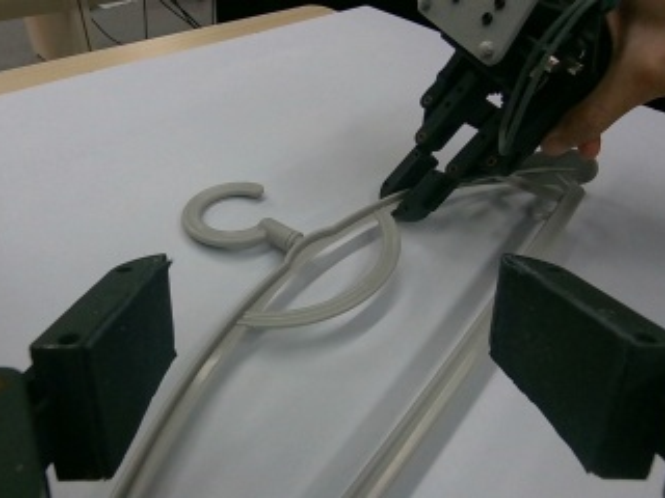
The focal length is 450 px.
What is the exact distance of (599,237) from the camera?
32.0cm

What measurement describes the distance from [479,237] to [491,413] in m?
0.13

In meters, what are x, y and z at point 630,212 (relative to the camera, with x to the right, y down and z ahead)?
(0.217, -0.027, 0.346)

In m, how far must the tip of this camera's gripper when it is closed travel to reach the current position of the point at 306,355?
0.12

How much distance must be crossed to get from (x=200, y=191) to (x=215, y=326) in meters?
0.11

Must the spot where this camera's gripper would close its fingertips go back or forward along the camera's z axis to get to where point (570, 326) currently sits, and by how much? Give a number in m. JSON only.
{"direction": "back", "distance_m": 0.033}

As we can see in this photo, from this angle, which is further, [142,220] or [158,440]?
[142,220]

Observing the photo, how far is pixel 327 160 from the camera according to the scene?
1.138 feet

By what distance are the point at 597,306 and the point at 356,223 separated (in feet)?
0.69

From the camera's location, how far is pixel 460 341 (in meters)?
0.24

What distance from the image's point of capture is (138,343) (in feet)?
0.26

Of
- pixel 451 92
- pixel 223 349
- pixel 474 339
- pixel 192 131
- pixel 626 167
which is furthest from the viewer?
pixel 626 167

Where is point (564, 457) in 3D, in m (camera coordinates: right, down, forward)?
(0.100, 0.090, 0.202)

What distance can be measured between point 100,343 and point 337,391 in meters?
0.16

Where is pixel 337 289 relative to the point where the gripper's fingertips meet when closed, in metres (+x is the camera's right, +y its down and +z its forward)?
(0.002, 0.015, 0.139)

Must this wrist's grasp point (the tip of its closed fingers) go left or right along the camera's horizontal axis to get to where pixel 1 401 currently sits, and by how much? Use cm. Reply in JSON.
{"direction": "left", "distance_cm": 4.5}

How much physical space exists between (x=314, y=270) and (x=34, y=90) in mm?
303

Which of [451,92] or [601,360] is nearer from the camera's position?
[601,360]

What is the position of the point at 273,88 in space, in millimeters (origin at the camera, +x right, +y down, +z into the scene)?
(-57, -153, 424)

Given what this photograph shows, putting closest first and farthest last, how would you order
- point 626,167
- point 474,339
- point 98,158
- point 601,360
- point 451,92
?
point 601,360, point 474,339, point 451,92, point 98,158, point 626,167

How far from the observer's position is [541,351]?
8.8 cm

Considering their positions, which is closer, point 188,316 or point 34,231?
point 188,316

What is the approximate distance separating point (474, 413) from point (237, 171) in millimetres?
217

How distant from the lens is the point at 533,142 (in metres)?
0.24

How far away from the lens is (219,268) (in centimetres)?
25.0

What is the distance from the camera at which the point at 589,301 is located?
0.08 meters

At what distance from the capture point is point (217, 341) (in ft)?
0.68
